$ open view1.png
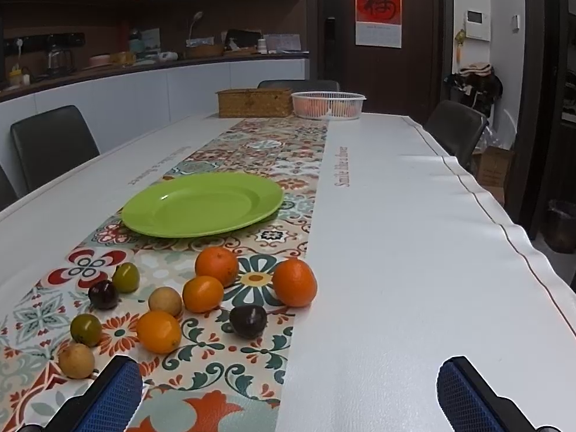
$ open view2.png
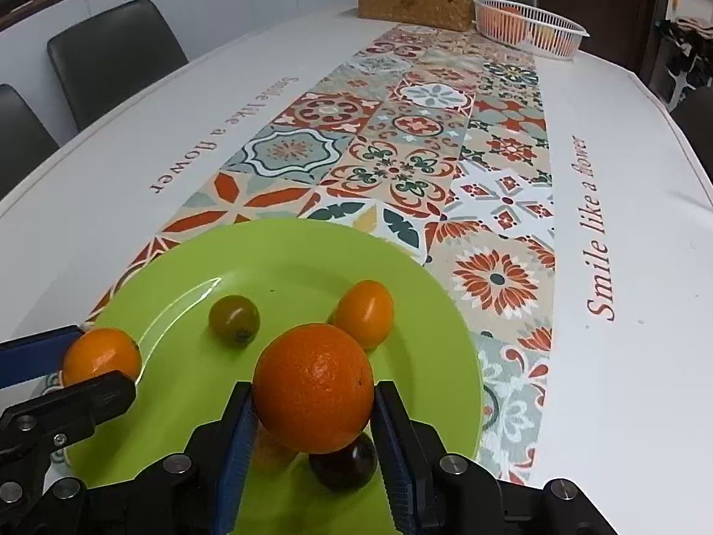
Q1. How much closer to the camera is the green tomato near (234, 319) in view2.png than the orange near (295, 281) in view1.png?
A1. 9.0 cm

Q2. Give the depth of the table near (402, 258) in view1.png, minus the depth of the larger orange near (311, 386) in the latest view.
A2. 26.7 cm

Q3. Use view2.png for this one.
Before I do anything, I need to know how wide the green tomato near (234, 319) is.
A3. 2.7 cm

